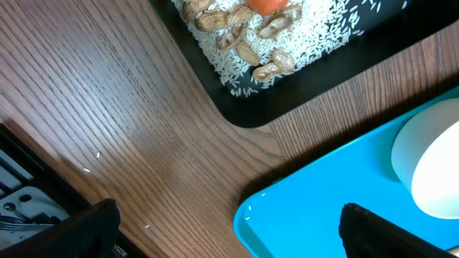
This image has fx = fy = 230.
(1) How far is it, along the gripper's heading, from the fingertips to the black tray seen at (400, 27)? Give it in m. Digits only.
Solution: 0.118
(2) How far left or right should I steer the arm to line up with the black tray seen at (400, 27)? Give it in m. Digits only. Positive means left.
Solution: -0.127
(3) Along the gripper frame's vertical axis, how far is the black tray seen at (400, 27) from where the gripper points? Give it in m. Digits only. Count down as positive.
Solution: -0.065
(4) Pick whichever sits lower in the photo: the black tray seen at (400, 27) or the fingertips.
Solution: the fingertips
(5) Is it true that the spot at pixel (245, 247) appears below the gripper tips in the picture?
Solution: yes
